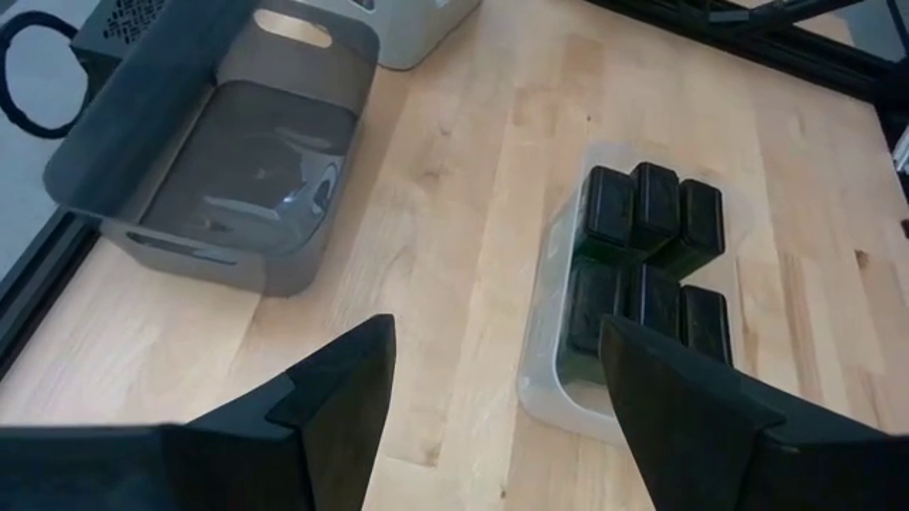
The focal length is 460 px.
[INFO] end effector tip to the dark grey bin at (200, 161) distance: 0.32 m
